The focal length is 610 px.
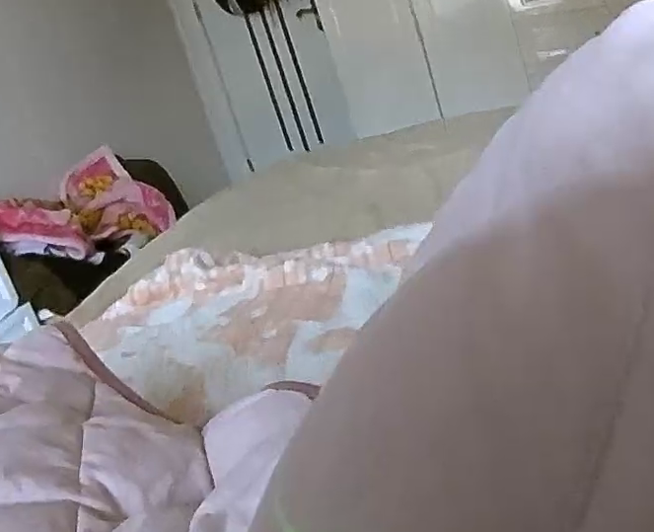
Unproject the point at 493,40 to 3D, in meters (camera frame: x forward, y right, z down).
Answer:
(2.404, 0.674, -0.988)

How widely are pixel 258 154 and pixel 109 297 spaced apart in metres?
2.644

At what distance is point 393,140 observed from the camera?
155.3cm

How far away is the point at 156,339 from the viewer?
0.741 metres

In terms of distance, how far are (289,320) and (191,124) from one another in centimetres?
295.0

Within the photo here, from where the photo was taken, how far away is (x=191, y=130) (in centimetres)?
336.6

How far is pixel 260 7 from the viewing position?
3.094 m

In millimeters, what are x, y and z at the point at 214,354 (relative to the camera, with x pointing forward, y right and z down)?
(650, -123, 94)

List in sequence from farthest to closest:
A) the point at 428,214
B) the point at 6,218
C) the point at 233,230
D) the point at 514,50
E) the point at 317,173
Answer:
1. the point at 514,50
2. the point at 6,218
3. the point at 317,173
4. the point at 233,230
5. the point at 428,214

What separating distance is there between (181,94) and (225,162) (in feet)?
1.748

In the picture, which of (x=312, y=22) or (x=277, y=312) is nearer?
(x=277, y=312)

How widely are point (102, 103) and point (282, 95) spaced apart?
3.453 ft

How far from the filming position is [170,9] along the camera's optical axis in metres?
3.291

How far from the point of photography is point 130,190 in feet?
7.538

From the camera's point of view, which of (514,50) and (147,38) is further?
(147,38)

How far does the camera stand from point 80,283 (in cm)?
175.5

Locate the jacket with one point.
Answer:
(645,478)

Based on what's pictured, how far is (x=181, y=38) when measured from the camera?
11.048ft
